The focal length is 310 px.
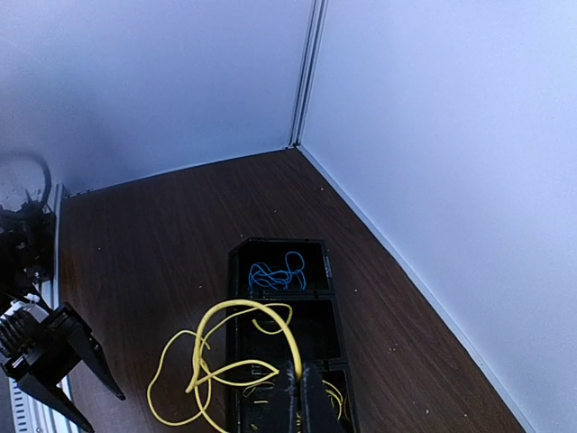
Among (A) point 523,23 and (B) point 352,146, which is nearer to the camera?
(A) point 523,23

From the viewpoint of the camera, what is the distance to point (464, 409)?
42.6 cm

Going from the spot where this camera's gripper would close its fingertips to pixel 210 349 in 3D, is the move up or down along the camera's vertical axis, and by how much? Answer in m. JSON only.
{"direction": "down", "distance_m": 0.171}

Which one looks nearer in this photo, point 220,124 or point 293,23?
point 293,23

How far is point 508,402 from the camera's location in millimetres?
432

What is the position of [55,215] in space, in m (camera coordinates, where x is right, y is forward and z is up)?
(-0.580, 0.592, -0.002)

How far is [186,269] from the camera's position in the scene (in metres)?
0.569

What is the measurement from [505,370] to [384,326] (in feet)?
0.943

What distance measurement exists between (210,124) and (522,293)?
0.830m

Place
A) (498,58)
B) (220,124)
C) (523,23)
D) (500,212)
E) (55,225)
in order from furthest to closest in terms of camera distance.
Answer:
(220,124), (55,225), (500,212), (498,58), (523,23)

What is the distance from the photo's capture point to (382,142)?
663 millimetres

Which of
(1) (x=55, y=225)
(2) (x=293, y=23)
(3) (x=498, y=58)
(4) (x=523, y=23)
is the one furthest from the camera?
(2) (x=293, y=23)

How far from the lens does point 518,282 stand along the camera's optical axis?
429 mm

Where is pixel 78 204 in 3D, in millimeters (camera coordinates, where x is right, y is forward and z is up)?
(-533, 634, 25)

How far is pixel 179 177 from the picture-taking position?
0.757m

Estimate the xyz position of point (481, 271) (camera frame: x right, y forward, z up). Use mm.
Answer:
(360, 500, -108)

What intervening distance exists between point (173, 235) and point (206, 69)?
412 mm

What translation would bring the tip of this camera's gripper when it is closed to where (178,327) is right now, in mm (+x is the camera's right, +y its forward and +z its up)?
(-199, 390, -140)

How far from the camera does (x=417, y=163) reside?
0.590 meters

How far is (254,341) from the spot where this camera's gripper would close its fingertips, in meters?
0.433

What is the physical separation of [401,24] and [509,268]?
0.512 m

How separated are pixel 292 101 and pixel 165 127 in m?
0.382

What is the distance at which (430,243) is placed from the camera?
23.85 inches

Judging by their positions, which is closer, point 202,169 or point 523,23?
point 523,23

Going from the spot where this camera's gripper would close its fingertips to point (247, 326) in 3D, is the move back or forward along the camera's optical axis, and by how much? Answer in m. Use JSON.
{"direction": "forward", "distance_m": 0.414}

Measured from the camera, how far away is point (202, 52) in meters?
0.646

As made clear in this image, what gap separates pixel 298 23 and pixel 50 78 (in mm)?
632
